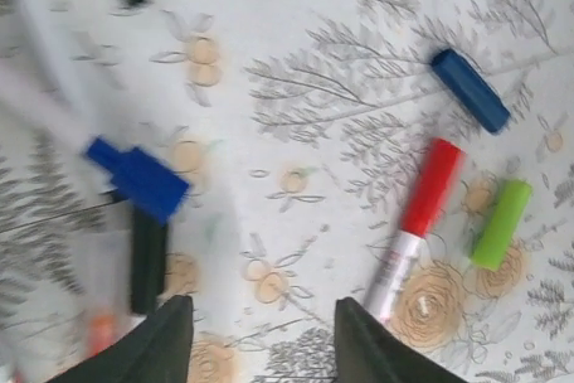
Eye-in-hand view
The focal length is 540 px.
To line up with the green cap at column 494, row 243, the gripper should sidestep right.
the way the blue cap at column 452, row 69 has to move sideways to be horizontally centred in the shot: left.
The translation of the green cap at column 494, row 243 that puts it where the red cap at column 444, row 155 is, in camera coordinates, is 0.027 metres left, 0.036 metres up and 0.016 metres back.
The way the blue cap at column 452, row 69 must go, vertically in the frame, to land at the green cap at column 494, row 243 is down.
